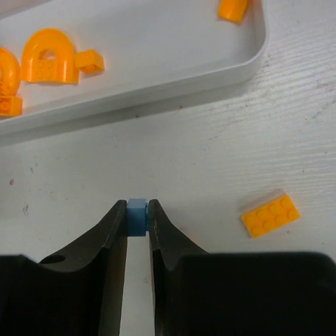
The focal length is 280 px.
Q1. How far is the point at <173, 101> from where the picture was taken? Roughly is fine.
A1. Roughly 0.20 metres

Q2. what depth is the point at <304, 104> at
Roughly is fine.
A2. Roughly 0.18 metres

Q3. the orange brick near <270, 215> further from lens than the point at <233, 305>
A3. Yes

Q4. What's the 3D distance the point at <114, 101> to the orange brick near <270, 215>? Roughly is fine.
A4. Roughly 0.12 metres

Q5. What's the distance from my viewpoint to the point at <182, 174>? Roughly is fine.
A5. Roughly 0.20 metres

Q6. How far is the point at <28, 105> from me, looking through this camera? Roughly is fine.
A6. Roughly 0.22 metres

